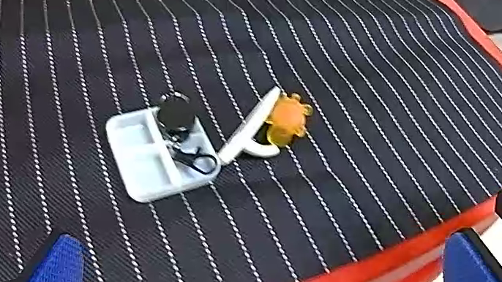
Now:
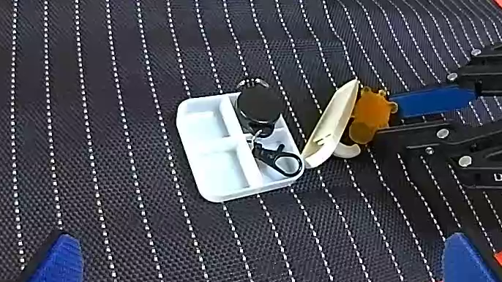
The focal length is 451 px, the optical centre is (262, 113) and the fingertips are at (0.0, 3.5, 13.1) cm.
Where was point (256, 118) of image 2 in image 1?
[174, 126]
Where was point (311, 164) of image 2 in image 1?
[224, 161]
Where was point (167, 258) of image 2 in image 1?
[103, 252]
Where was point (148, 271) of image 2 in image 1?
[87, 263]
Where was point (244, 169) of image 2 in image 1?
[167, 171]
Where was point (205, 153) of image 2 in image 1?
[132, 160]
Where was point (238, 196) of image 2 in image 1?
[163, 195]
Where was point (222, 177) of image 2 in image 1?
[147, 179]
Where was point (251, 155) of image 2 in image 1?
[170, 158]
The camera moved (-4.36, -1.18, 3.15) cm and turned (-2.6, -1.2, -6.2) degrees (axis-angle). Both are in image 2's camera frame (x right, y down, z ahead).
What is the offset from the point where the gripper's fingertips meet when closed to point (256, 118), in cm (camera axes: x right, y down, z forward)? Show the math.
Same point in image 1: (174, 126)
Lens distortion: small
Corrected for the turn = (174, 126) rotated by (2.6, 1.2, 6.2) degrees = (184, 97)
Parallax in x = 184 - 256 = -72 px
Pixels from centre = 184 - 262 = -78 px
Depth = (focal length × move right - pixels from centre × move ahead) / parallax = (451 × (-4.36) - (-78) × 3.15) / (-72) = (-1966.36 - (-245.7)) / (-72) = -1720.66 / (-72) = 23.9 cm
Right of the camera = (x - centre x) × depth / focal length = (256 - 262) × 23.9 / 451 = -0.3 cm
Down from the camera = (y - centre y) × depth / focal length = (118 - 113) × 23.9 / 451 = 0.3 cm
From the fingertips = (right, down, depth) - fingertips = (-0.3, 0.3, 23.9) - (0.0, 3.5, 13.1) = (-0.3, -3.2, 10.8) cm
Would closing now pinch that exact spot? no
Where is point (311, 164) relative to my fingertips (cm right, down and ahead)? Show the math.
Same point in image 1: (224, 161)
Lens distortion: small
Corrected for the turn = (224, 161) rotated by (2.6, 1.2, 6.2) degrees = (230, 137)
Parallax in x = 230 - 311 = -81 px
Pixels from centre = 230 - 262 = -32 px
Depth = (focal length × move right - pixels from centre × move ahead) / parallax = (451 × (-4.36) - (-32) × 3.15) / (-81) = (-1966.36 - (-100.8)) / (-81) = -1865.56 / (-81) = 23.0 cm
Right of the camera = (x - centre x) × depth / focal length = (311 - 262) × 23.0 / 451 = 2.5 cm
Down from the camera = (y - centre y) × depth / focal length = (164 - 113) × 23.0 / 451 = 2.6 cm
From the fingertips = (right, down, depth) - fingertips = (2.5, 2.6, 23.0) - (0.0, 3.5, 13.1) = (2.5, -0.9, 9.9) cm
Would closing now pinch that exact spot? no
